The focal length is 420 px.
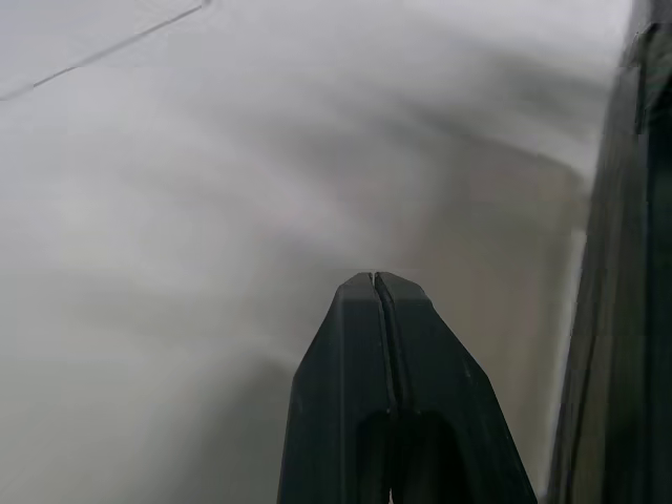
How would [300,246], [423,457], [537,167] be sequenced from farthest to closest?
[537,167]
[300,246]
[423,457]

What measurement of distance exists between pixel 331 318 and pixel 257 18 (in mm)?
236

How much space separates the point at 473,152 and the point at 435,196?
4.0 cm

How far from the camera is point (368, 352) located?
6.4cm

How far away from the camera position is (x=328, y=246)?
15.5 centimetres

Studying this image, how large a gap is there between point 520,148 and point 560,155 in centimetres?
2.1

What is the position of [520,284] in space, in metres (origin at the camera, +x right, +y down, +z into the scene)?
(0.071, 0.012, 0.158)

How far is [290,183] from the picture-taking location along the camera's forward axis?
171 mm

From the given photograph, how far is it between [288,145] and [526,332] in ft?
0.404

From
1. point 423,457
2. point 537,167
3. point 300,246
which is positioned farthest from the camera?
point 537,167

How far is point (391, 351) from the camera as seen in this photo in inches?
2.53

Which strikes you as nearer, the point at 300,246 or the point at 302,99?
the point at 300,246

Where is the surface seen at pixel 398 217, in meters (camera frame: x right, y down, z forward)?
(0.025, -0.015, 0.169)

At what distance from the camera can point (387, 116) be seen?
20.5 cm

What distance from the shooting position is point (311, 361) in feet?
0.216

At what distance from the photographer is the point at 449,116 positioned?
0.213 metres

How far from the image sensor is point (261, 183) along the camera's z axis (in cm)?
16.9

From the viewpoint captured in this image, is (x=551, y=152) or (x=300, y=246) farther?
(x=551, y=152)

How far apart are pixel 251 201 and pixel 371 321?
106mm

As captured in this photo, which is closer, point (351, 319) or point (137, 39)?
point (351, 319)

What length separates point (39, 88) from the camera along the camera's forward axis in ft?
0.627

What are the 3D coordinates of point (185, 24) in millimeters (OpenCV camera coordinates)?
(-86, -131, 234)

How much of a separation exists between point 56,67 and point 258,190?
13.1 cm
